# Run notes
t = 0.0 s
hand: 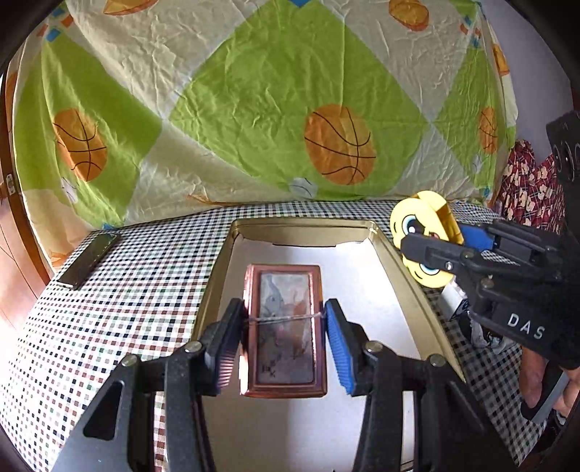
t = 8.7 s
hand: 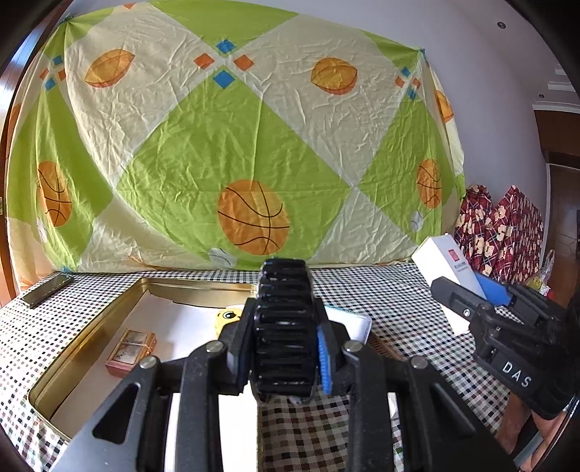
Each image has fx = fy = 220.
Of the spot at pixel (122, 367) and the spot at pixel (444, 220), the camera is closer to the spot at pixel (122, 367).
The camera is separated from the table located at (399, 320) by 0.325 m.
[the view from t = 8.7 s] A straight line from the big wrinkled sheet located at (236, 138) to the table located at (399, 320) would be 0.456 m long.
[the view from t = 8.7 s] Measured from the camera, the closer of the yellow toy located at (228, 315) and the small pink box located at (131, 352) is the small pink box.
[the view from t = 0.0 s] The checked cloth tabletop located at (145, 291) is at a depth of 0.243 m.
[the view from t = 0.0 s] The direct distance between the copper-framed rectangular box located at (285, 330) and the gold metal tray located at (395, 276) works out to 0.172 m.
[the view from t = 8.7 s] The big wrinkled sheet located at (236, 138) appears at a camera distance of 0.402 m.
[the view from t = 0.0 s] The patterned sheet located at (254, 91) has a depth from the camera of 0.293 m.
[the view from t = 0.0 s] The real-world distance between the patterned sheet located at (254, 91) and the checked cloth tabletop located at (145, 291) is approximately 0.340 m.
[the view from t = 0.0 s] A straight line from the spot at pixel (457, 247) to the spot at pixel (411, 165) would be 0.426 m long.
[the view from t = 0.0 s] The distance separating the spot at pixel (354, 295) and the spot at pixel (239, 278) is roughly 0.132 m.
